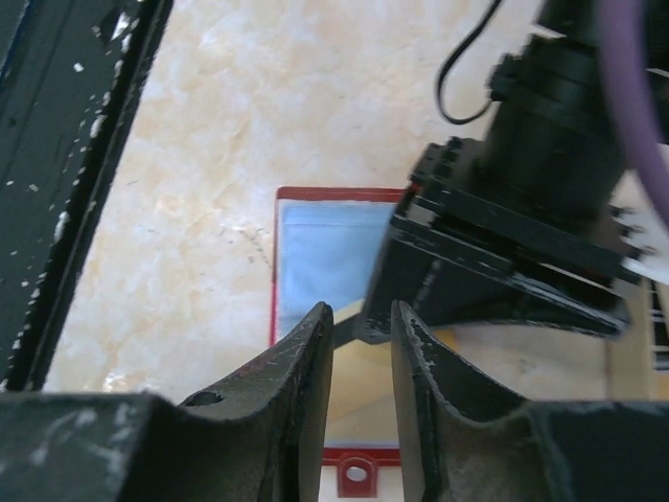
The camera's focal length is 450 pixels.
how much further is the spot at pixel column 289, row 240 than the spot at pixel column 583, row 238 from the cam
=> 11.7 cm
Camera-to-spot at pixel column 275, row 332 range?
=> 26.5 cm
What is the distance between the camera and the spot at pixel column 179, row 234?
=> 27.6 cm
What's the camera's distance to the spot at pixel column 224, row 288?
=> 27.1 cm
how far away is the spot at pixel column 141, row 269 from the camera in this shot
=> 27.4 cm
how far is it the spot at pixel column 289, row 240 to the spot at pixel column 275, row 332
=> 5.4 cm
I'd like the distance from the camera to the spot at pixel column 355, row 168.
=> 27.8 cm
